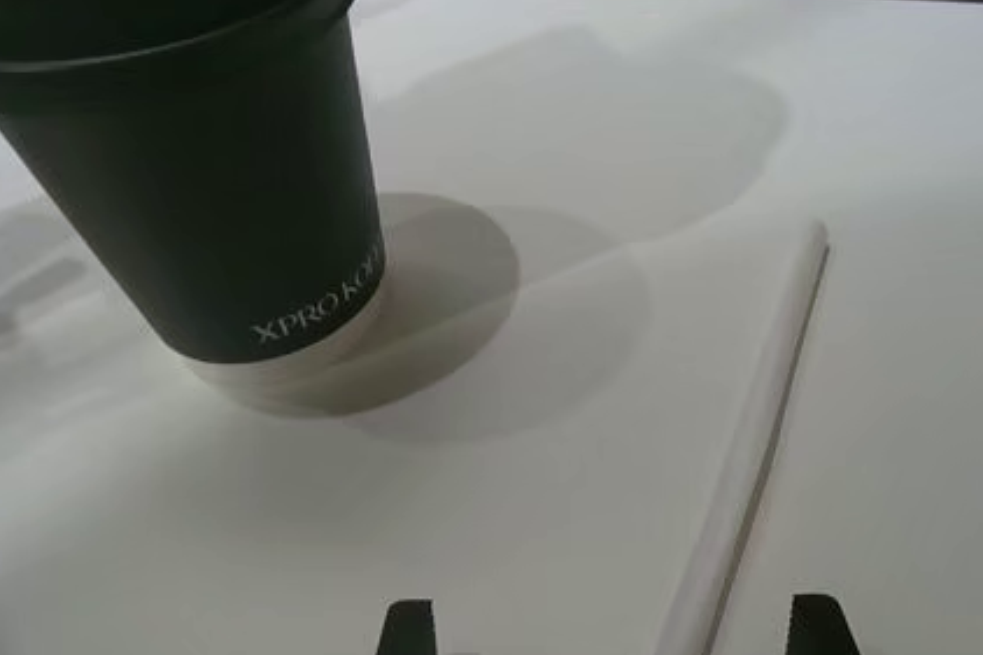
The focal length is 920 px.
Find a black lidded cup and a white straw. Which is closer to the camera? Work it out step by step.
Black lidded cup: at (178, 124), depth ~ 17.5 cm
White straw: at (741, 479), depth ~ 20.9 cm
Depths: 17.5 < 20.9
Answer: black lidded cup
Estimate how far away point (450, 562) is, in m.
0.201
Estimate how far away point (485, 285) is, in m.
0.263
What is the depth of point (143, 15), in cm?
16.3
